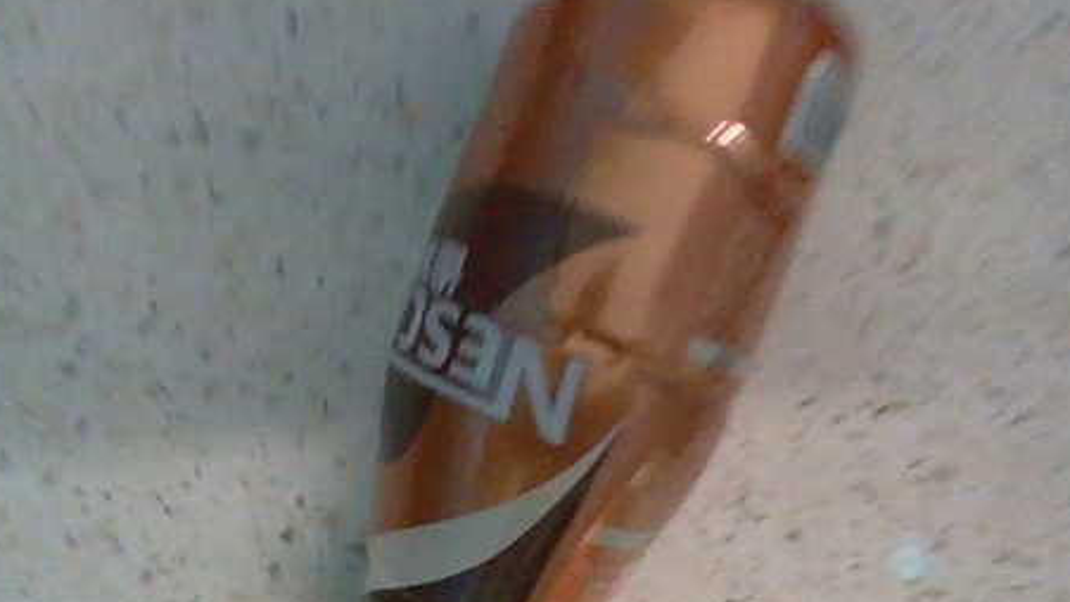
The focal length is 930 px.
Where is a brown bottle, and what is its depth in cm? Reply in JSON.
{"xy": [591, 297], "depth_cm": 13.5}
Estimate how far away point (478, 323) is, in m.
0.136
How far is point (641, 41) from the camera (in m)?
0.132
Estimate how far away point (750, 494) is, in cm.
19.0
